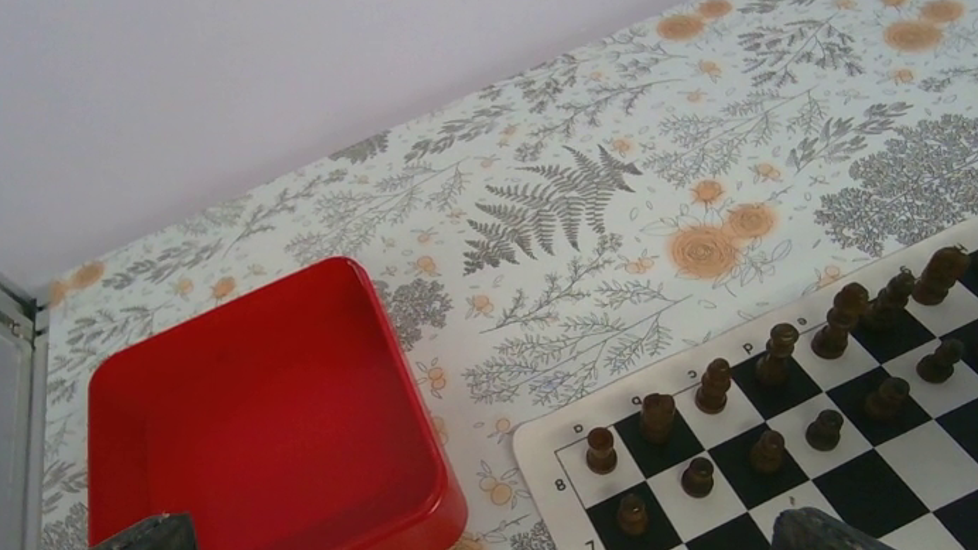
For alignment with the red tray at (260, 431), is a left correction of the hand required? Yes
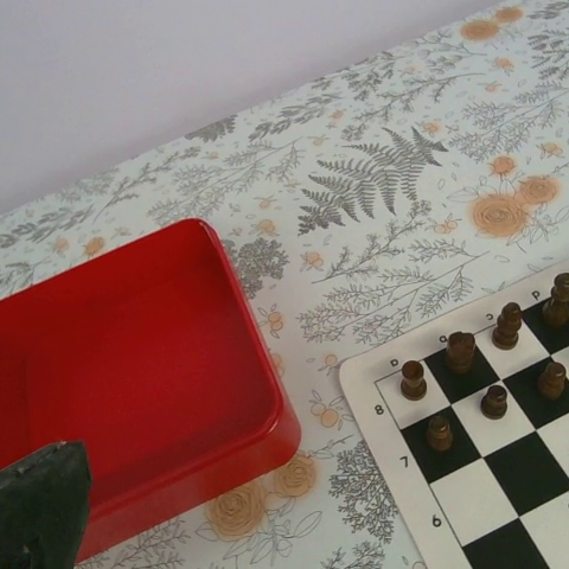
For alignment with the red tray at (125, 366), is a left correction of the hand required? Yes
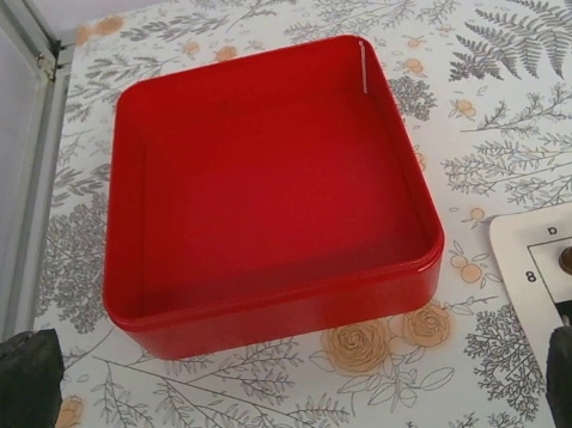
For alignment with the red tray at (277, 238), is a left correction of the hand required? Yes
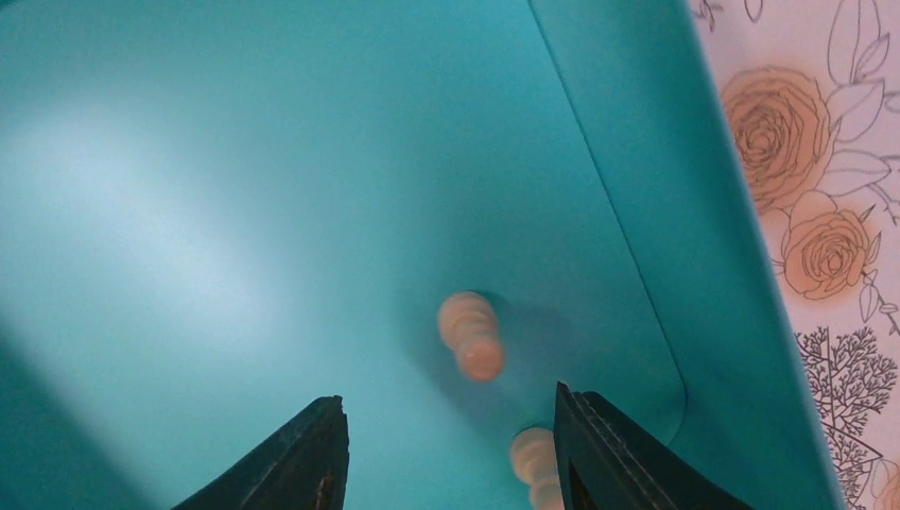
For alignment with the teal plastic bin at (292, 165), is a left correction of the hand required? Yes
